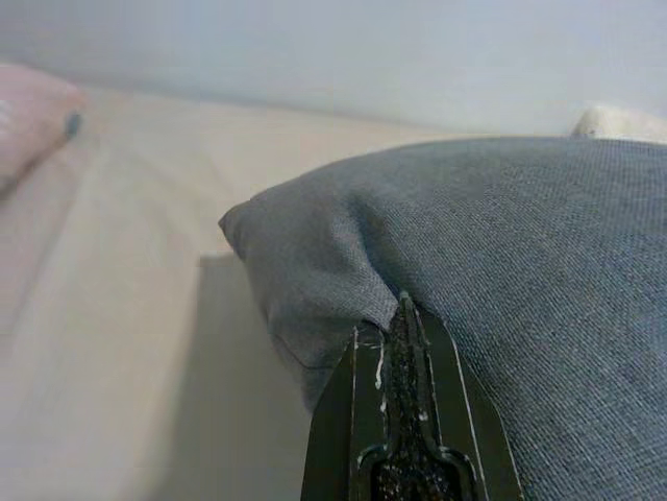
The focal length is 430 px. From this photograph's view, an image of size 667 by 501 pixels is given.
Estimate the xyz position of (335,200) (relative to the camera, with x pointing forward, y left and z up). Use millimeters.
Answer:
(149, 1, 18)

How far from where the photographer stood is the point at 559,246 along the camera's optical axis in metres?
0.103

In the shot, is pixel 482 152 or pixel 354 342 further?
pixel 482 152

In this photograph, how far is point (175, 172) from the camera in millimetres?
608

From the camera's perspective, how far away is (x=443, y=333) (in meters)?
0.088

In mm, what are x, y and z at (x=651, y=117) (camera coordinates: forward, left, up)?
(897, -665, 289)

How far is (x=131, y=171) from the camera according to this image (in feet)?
1.948

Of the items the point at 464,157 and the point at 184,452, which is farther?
the point at 184,452

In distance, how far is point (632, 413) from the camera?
7.5 centimetres

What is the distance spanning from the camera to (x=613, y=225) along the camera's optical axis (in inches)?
4.14

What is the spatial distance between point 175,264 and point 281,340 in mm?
380

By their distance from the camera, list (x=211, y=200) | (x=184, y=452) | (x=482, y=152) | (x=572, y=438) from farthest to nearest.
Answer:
(x=211, y=200)
(x=184, y=452)
(x=482, y=152)
(x=572, y=438)

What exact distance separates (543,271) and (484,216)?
25 mm

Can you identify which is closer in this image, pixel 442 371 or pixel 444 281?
pixel 442 371

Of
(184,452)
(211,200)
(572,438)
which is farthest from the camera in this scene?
(211,200)

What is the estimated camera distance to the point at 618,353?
0.271 ft

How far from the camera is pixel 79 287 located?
0.438 m

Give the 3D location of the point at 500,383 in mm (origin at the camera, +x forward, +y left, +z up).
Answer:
(84, -32, -26)

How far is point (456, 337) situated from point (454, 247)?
0.027 m

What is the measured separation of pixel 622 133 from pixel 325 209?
963 mm

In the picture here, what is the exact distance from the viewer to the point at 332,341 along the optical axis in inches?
4.56

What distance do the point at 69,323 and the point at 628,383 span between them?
454mm

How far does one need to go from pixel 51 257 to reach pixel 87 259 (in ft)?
0.118
